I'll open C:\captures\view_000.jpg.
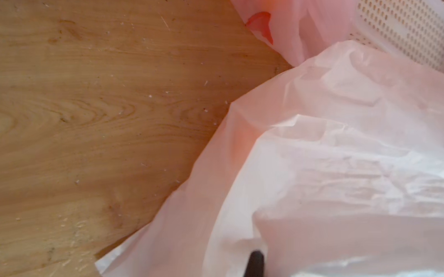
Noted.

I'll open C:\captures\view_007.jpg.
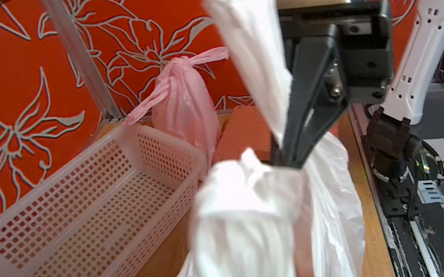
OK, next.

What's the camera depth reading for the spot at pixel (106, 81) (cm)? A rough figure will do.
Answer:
92
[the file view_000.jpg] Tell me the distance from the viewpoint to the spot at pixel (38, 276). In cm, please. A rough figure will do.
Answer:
30
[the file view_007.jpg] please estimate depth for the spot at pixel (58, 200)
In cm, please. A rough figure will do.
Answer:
61
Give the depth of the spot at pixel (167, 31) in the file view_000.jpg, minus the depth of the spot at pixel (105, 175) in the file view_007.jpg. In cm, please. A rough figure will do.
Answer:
-35
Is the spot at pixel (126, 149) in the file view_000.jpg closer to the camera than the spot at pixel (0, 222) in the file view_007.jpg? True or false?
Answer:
true
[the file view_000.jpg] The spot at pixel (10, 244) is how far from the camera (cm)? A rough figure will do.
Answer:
29
